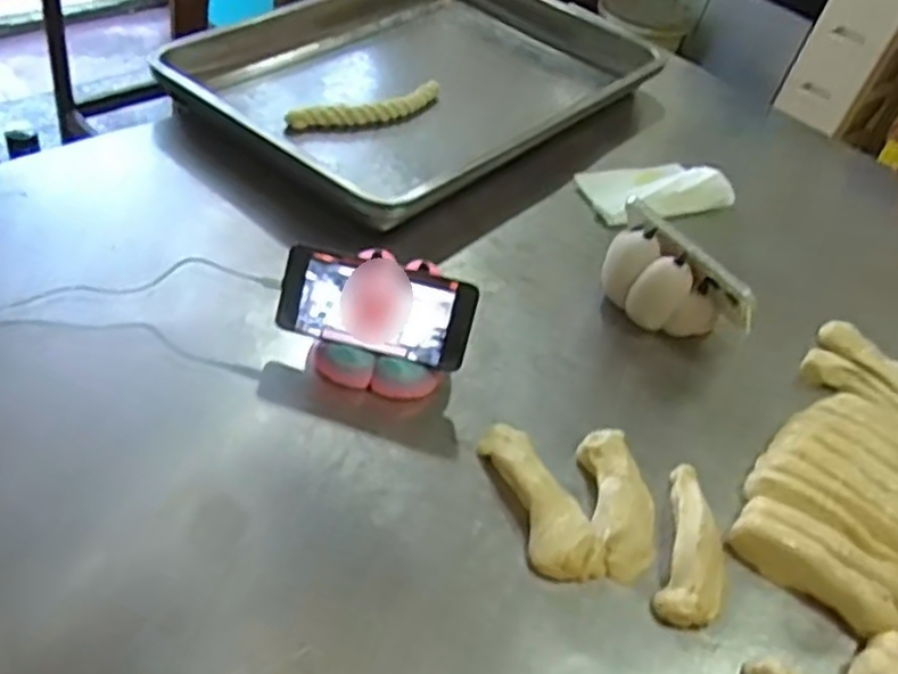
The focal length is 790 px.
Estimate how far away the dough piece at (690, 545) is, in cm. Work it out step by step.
Edge pixels: (693, 466), (670, 624)
Real size ≈ 12.0 cm
Size in pixels = sqrt((693 - 670)^2 + (624 - 466)^2) = 160 px
Depth = focal length * real size / size in pixels = 790 * 12.0 / 160 = 59.2 cm
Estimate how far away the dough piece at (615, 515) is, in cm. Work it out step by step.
Edge pixels: (600, 429), (638, 576)
Real size ≈ 11.8 cm
Size in pixels = sqrt((638 - 600)^2 + (576 - 429)^2) = 152 px
Depth = focal length * real size / size in pixels = 790 * 11.8 / 152 = 61.3 cm
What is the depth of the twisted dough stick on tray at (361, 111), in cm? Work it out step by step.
Edge pixels: (286, 128), (438, 95)
Real size ≈ 19.9 cm
Size in pixels = sqrt((438 - 286)^2 + (128 - 95)^2) = 156 px
Depth = focal length * real size / size in pixels = 790 * 19.9 / 156 = 100.8 cm
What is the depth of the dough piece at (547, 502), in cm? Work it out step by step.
Edge pixels: (505, 423), (578, 581)
Real size ≈ 13.4 cm
Size in pixels = sqrt((578 - 505)^2 + (581 - 423)^2) = 174 px
Depth = focal length * real size / size in pixels = 790 * 13.4 / 174 = 60.8 cm
